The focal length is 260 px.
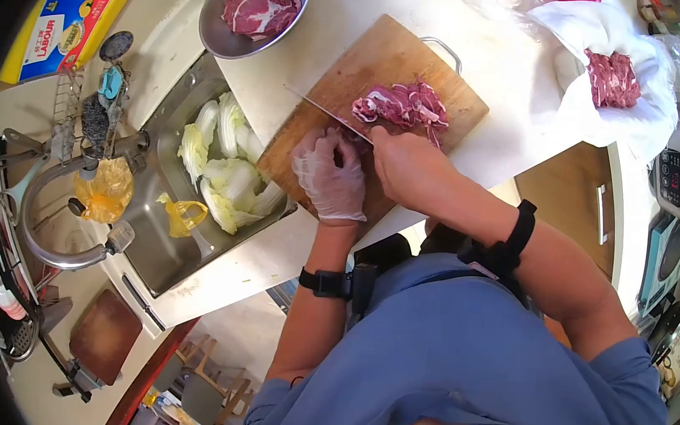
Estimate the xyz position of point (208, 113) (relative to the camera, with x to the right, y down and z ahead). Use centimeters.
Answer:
(-30.0, -22.2, 49.8)

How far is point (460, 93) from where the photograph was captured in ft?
1.048

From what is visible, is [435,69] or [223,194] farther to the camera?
[223,194]

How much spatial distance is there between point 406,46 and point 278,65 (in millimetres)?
201

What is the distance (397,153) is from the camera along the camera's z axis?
0.878 ft

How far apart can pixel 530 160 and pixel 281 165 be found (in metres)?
0.411

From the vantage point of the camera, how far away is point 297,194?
417 mm

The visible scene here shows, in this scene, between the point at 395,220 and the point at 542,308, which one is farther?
the point at 395,220

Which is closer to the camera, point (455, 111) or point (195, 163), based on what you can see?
point (455, 111)

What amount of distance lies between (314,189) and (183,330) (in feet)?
2.622

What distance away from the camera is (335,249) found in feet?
1.135

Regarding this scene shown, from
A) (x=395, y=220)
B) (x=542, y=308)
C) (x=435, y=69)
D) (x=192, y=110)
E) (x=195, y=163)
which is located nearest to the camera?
(x=542, y=308)

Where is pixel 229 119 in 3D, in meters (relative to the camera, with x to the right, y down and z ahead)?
(-0.237, -0.197, 0.487)

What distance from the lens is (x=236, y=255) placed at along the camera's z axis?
513mm

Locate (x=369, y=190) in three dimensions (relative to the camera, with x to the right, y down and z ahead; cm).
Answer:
(4.4, -3.4, 39.3)

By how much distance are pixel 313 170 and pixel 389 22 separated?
0.251 meters

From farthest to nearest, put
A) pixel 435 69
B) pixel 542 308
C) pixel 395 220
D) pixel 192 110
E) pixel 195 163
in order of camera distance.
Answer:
pixel 195 163 > pixel 192 110 > pixel 395 220 > pixel 435 69 > pixel 542 308

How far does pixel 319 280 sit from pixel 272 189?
27.1 cm

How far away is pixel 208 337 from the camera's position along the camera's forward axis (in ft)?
6.303

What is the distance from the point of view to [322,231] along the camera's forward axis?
35.9cm

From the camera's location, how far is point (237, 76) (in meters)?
0.380

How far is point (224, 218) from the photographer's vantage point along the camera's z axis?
0.573 m

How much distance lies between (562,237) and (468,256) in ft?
0.401
